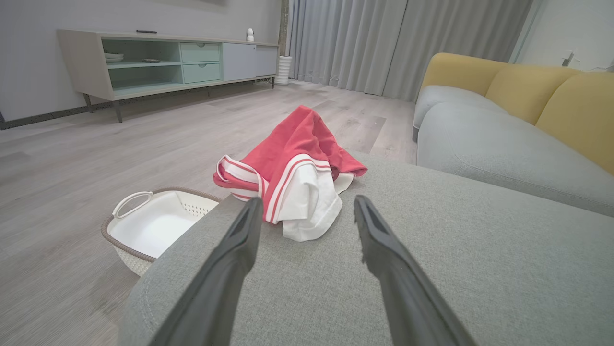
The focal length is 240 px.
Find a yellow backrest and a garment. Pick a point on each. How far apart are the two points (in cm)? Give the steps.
Yellow backrest: at (566, 112), depth ≈ 110.9 cm
Garment: at (297, 169), depth ≈ 26.5 cm
Difference in the image plane ≈ 136.6 cm
Depth difference = 110.9 − 26.5 = 84.4 cm
Total distance = √(difference in the image plane² + depth difference²) = √(136.6² + 84.4²) = 160.6 cm
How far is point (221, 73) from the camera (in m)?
2.13
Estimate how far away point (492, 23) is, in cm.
279.4
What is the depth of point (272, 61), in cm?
283.8
